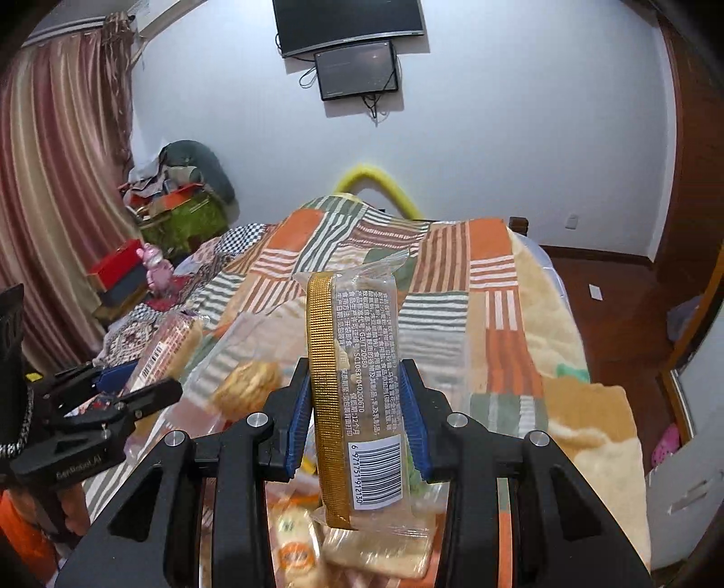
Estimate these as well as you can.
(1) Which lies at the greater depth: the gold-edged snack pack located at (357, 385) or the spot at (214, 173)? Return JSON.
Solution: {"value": "spot at (214, 173)"}
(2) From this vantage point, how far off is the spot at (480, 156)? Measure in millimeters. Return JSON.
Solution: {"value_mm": 1230}
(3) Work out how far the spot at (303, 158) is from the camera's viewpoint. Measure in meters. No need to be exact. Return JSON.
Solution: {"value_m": 1.44}
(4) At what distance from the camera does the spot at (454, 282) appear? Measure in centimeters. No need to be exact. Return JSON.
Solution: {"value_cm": 55}
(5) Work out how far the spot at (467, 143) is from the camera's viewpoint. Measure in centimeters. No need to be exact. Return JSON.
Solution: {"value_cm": 120}
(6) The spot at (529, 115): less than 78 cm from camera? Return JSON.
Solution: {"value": false}
